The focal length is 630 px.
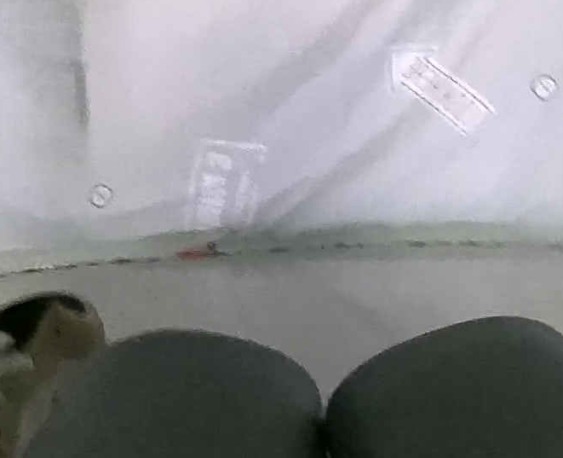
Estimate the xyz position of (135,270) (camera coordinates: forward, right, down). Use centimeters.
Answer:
(66.0, -15.4, 3.9)

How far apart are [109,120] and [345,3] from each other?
25.3 centimetres

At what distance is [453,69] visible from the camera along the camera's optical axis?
60.2 cm

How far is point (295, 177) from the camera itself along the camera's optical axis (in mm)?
636

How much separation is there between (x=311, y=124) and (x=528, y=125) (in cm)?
21.6

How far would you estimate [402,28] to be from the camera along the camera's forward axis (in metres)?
0.596

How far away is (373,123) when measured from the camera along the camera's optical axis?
0.619 meters

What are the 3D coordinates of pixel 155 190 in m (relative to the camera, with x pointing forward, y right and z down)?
(0.646, -0.128, -0.043)

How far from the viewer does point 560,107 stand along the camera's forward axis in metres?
0.604

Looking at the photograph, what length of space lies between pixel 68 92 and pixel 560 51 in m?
0.491

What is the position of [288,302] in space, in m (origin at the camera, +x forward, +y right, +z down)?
(0.538, 0.006, 0.062)

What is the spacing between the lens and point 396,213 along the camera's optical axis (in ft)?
2.103

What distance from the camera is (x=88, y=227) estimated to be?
0.659m

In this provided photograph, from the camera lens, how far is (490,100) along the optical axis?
607 millimetres

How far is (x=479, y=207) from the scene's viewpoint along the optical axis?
63.3cm
